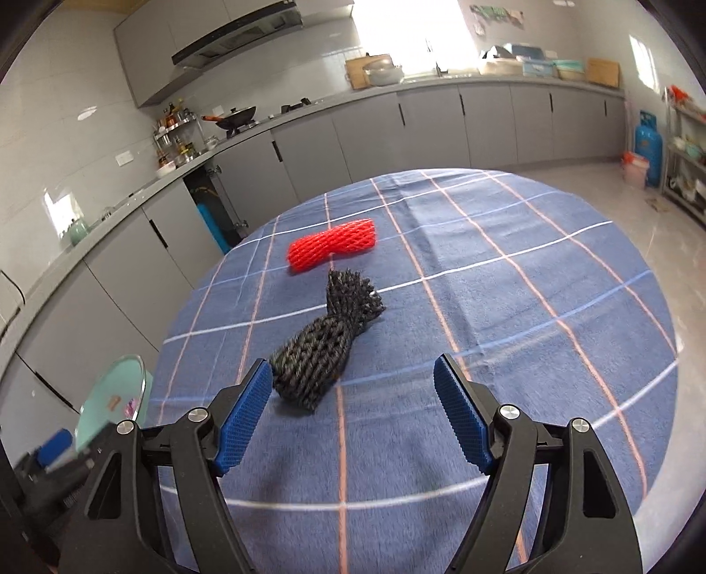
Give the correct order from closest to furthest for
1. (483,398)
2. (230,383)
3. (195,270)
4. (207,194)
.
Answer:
(483,398)
(230,383)
(195,270)
(207,194)

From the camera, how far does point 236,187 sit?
1.627 meters

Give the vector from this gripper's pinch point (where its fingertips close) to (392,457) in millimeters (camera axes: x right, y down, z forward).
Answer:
(25, 63, 10)

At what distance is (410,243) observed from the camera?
0.996 feet

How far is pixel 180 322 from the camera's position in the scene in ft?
1.011

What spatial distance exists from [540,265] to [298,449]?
0.846 feet

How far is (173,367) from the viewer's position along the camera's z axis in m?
0.244

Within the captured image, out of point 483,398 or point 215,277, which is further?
point 215,277

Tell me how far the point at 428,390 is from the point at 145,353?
3.222ft

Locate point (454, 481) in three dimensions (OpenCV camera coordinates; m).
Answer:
(0.058, 0.105, 0.115)

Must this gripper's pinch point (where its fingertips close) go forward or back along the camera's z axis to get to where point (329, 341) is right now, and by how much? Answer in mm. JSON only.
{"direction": "forward", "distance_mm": 65}

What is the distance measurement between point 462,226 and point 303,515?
0.317 meters

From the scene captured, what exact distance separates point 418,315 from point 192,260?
1255mm

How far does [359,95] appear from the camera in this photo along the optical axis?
1315 millimetres

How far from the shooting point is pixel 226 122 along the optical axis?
1.460 meters

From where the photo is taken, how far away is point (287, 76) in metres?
1.590

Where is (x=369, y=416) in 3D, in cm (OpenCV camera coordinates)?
(1.3, 8.4, 16.7)

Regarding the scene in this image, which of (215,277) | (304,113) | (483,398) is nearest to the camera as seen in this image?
(483,398)

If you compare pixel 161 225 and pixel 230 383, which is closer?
pixel 230 383

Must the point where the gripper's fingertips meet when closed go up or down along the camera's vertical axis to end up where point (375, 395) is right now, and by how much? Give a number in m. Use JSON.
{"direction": "down", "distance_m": 0.037}

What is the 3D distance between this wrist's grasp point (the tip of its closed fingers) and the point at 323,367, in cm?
6.3

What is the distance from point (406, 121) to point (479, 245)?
1548mm

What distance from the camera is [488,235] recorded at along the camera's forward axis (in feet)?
0.892

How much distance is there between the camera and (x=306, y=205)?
0.468 m

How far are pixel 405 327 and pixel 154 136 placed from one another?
240.5cm

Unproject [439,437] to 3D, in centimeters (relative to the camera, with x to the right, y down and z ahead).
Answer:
(5.4, 8.9, 14.0)
